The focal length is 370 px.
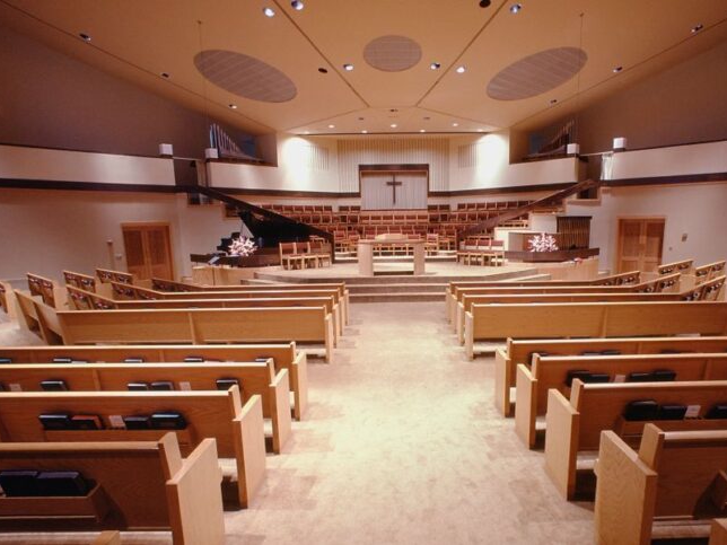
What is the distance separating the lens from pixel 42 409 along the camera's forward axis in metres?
1.91

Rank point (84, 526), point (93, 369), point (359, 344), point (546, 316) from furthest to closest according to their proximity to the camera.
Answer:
point (359, 344) → point (546, 316) → point (93, 369) → point (84, 526)

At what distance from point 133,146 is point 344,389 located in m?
8.91

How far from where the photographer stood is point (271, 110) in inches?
371

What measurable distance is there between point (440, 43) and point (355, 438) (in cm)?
614

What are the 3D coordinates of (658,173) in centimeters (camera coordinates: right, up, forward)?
(631, 211, 709)

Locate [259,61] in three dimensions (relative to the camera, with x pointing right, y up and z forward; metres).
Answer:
(-1.80, 3.85, 7.11)

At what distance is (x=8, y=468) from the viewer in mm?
1399

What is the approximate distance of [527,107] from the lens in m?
8.82

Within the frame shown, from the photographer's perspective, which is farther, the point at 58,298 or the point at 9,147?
the point at 9,147

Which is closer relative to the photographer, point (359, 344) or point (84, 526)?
point (84, 526)

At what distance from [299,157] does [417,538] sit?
11783 millimetres

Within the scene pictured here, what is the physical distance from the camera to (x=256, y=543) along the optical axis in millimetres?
1595

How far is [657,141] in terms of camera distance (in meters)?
7.65

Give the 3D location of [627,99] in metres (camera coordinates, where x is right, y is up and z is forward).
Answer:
(6.54, 4.25, 8.32)

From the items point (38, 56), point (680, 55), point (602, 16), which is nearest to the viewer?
point (602, 16)

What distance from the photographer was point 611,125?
29.0 feet

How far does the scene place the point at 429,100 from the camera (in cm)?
850

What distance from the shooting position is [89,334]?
12.4 ft

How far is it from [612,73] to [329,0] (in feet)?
19.4

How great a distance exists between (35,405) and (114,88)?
30.1ft

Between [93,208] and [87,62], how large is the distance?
2.88m

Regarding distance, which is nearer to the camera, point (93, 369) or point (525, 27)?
point (93, 369)
